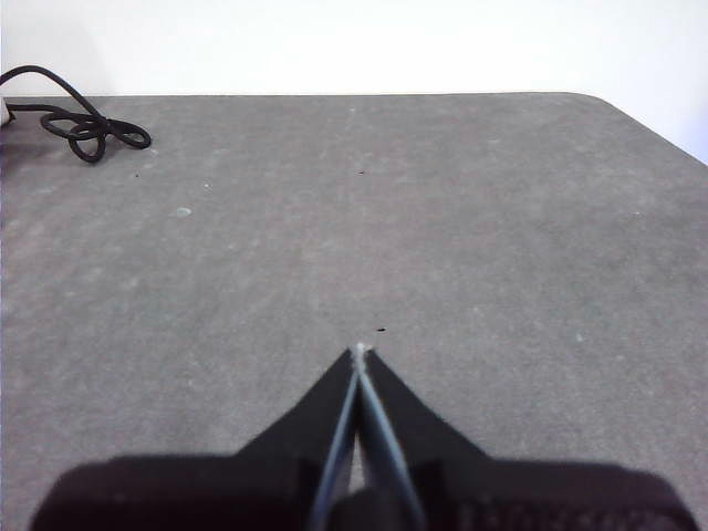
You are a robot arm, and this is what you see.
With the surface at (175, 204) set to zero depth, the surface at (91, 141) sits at 3.5 inches.
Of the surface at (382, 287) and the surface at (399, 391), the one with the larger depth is the surface at (382, 287).
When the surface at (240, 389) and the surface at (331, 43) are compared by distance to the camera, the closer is the surface at (240, 389).
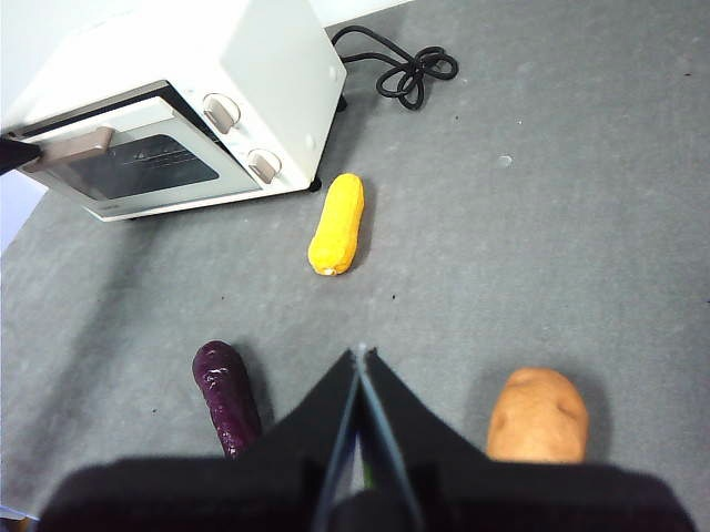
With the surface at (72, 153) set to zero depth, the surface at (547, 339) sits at -5.3 inches.
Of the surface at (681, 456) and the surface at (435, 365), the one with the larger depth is the surface at (435, 365).
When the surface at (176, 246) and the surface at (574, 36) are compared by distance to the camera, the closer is the surface at (574, 36).
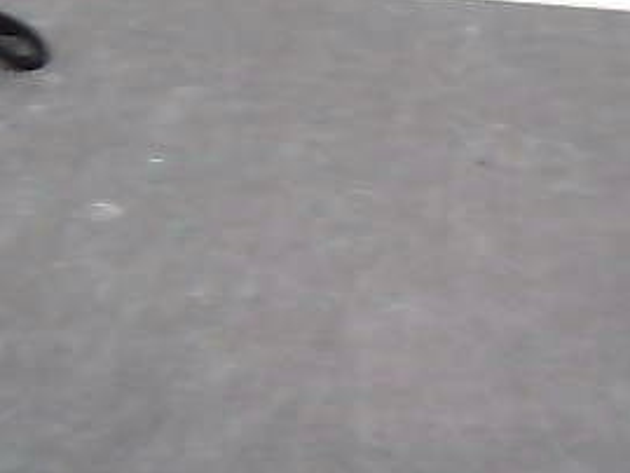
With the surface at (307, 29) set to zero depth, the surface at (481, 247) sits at -9.3 inches.
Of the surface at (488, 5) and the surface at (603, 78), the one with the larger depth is the surface at (488, 5).
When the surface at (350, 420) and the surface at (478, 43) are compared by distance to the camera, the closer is the surface at (350, 420).
